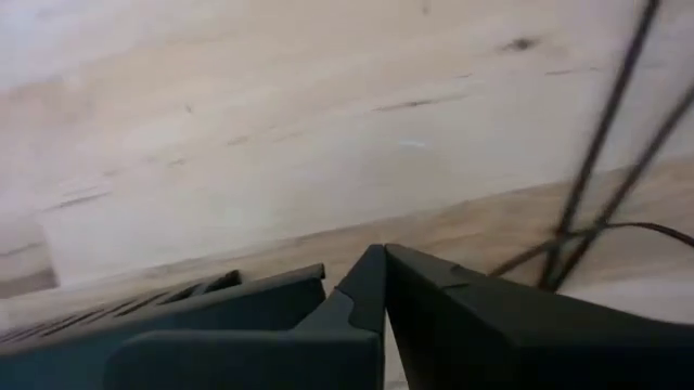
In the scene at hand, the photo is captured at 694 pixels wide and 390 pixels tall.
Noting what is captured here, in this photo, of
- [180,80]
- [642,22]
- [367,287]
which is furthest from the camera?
[180,80]

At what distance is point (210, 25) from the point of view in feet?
0.44

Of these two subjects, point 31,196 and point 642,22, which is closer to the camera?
point 642,22

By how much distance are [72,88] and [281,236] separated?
0.356 feet

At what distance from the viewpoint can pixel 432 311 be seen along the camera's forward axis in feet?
0.22

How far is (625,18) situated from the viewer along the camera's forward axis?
0.372 feet

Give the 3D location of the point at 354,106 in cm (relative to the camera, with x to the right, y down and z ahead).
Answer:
(0.2, -3.3, 13.0)

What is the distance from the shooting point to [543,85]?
4.70 inches

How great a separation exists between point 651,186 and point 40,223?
0.24m

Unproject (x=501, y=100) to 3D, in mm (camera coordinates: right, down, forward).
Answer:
(53, -34, 122)

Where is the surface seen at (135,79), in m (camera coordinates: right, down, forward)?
(-0.087, -0.048, 0.141)

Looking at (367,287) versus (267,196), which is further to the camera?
(267,196)

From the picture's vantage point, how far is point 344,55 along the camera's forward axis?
0.13 metres

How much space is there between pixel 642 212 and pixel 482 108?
0.07 meters

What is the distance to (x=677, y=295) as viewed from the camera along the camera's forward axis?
121 millimetres

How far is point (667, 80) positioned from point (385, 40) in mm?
94

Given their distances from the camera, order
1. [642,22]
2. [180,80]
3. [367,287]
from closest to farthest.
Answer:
[367,287]
[642,22]
[180,80]

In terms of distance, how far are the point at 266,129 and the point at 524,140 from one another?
9.5cm

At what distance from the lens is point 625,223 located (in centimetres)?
12.1

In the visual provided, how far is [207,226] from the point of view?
0.14 meters

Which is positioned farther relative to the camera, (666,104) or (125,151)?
(125,151)

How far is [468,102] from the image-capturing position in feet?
0.41

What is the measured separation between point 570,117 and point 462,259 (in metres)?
0.06
